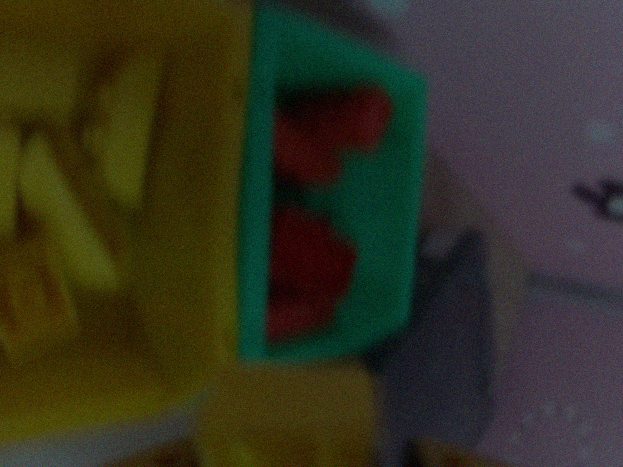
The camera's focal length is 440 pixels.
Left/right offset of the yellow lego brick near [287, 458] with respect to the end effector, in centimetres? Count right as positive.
-0.6
